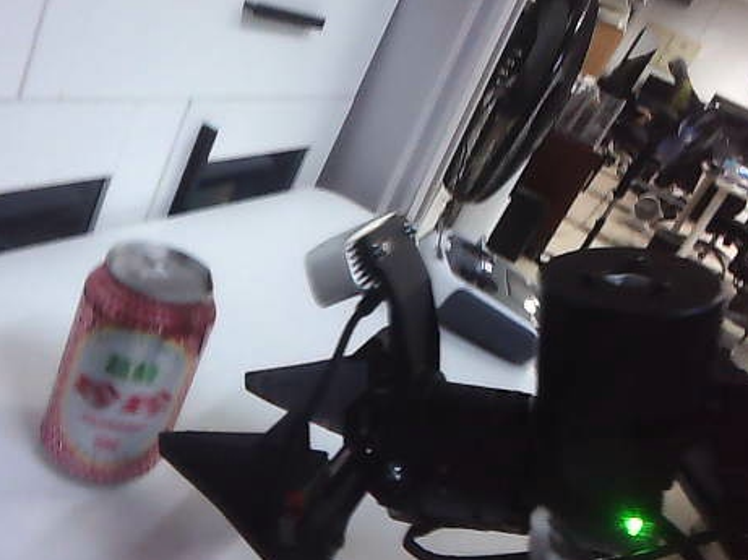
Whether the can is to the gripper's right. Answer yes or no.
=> no
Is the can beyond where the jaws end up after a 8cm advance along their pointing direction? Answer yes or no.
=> yes
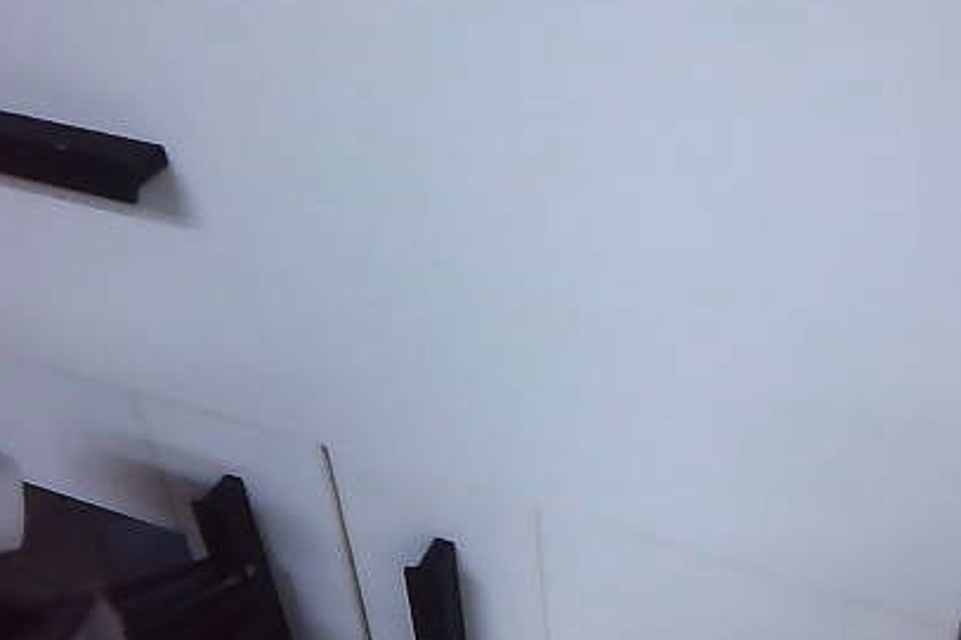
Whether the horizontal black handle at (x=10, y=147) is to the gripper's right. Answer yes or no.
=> no
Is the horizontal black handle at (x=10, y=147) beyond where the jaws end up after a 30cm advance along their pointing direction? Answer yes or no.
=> no
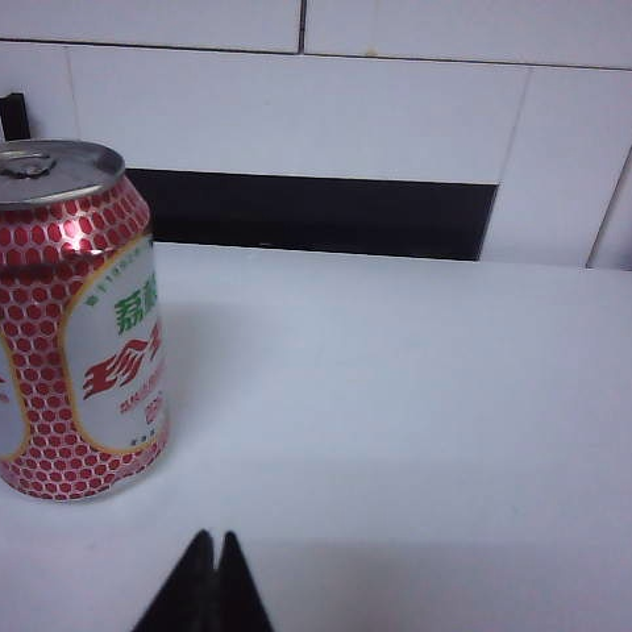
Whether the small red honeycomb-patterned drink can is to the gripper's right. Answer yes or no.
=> no
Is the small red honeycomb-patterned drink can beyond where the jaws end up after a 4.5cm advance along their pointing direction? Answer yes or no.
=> yes
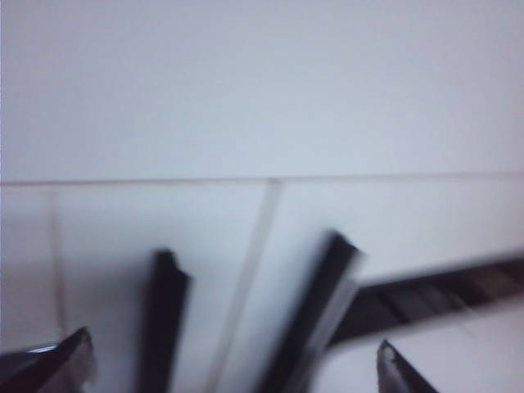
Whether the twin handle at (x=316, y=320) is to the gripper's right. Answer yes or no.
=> yes
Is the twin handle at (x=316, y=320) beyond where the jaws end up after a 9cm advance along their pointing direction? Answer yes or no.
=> no
